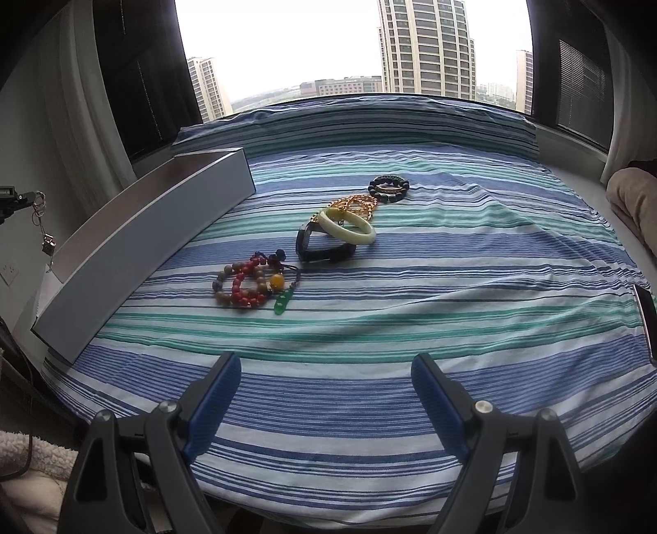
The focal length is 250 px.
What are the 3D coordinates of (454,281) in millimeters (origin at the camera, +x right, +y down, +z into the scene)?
(145, -2, 257)

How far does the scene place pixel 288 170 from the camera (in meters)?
0.542

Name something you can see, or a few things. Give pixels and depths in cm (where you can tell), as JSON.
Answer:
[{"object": "gold chain", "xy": [357, 203]}, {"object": "box", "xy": [144, 247], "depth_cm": 31.9}, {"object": "dark phone", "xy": [647, 316]}, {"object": "pale jade bangle", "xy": [349, 226]}, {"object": "black bead bracelet", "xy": [388, 187]}, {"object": "striped bedspread", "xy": [411, 308], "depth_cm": 23.5}]

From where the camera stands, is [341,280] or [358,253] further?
[358,253]

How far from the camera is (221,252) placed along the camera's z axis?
1.157 feet

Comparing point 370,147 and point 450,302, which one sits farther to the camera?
point 370,147

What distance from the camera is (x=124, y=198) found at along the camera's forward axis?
0.463 m

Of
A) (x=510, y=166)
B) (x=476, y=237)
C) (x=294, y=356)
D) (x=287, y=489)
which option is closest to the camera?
(x=287, y=489)

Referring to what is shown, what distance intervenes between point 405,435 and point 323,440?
0.064m

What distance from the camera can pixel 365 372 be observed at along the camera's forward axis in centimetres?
20.5

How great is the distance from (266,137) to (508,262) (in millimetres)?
680

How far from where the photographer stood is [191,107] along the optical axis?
0.671 metres

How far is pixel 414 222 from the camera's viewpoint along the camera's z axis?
1.111 ft

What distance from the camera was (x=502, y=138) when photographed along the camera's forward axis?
51.6 cm

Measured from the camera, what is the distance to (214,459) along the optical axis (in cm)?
16.0

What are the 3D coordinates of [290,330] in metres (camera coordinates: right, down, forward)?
(-0.033, 0.045, 0.241)

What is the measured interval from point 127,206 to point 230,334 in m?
0.534

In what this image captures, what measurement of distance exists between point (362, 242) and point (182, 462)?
0.277 meters
